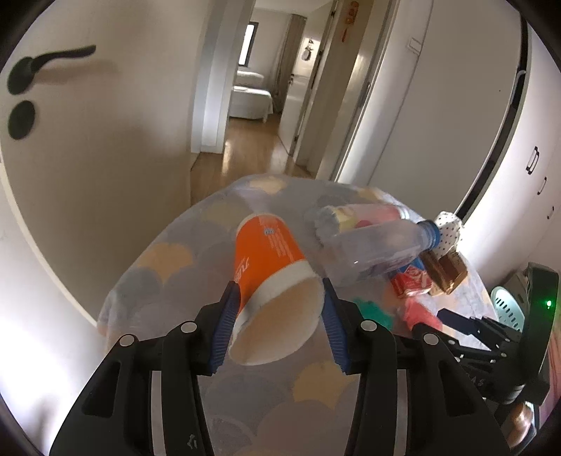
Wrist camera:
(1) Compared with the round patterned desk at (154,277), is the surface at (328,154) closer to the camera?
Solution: nope
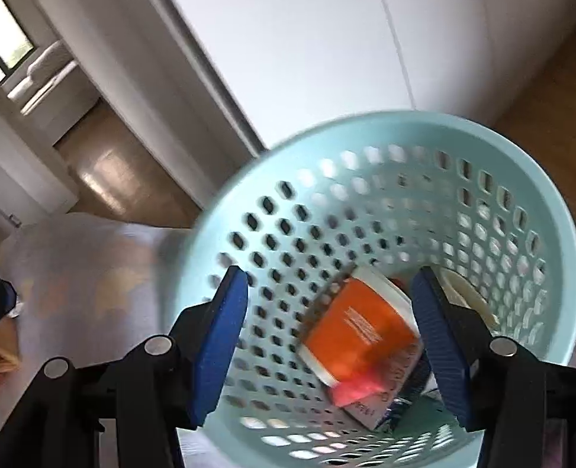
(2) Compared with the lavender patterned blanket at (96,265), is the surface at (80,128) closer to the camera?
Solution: nope
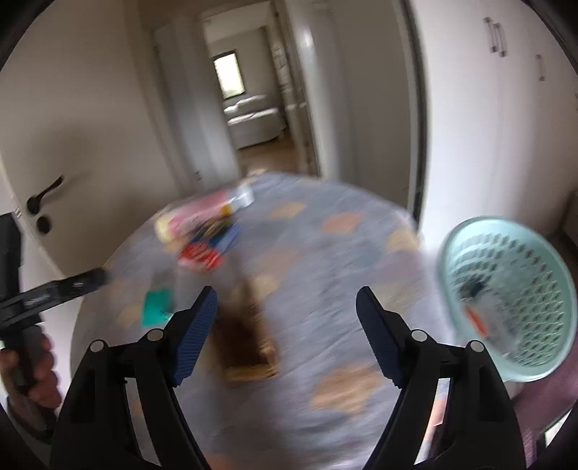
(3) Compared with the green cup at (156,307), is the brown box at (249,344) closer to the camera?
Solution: yep
